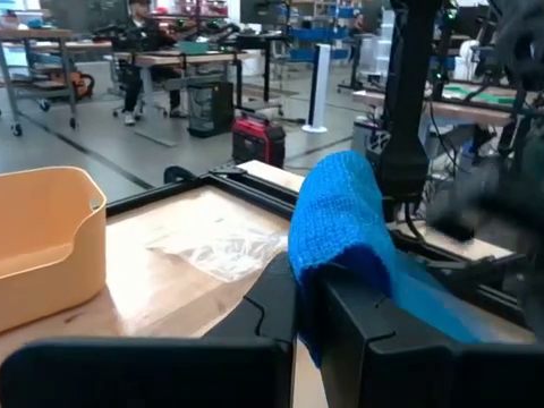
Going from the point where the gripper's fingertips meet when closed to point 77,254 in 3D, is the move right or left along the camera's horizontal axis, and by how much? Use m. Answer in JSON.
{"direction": "left", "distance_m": 0.221}

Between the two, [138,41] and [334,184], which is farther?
[138,41]

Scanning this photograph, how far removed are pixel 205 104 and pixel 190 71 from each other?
0.385 meters

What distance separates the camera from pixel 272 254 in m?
0.557

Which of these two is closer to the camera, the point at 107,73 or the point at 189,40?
the point at 189,40

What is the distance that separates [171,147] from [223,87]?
34.43 inches

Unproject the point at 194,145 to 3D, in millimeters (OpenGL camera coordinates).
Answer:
(-790, 591, -3714)

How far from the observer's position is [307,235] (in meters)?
0.098

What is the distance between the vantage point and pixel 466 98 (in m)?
1.805

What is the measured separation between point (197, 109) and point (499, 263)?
3789mm

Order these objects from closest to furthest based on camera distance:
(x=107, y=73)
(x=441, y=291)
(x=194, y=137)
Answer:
1. (x=441, y=291)
2. (x=194, y=137)
3. (x=107, y=73)

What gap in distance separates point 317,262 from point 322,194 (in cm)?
2.7

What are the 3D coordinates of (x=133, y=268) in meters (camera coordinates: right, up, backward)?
(-0.195, -0.090, -0.509)

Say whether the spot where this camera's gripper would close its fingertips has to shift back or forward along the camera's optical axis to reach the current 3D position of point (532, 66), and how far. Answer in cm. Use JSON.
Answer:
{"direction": "forward", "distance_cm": 12.8}

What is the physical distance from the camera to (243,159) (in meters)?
3.073

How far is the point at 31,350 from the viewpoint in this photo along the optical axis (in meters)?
0.034

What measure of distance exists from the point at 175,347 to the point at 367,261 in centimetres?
6.4

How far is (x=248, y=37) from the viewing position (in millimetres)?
3954

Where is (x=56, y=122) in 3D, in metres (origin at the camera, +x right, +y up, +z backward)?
(-2.541, 0.952, -4.243)

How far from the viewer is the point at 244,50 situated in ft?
12.978

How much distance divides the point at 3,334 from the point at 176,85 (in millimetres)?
3689

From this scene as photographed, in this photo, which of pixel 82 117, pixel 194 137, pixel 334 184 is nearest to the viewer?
pixel 334 184

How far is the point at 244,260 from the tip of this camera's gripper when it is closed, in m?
0.436

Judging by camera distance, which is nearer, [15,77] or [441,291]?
[441,291]

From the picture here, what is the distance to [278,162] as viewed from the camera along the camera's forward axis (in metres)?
2.922

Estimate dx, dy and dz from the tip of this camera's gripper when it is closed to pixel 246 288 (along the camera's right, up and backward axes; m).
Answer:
(-0.042, -0.091, -0.373)

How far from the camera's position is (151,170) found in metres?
3.076
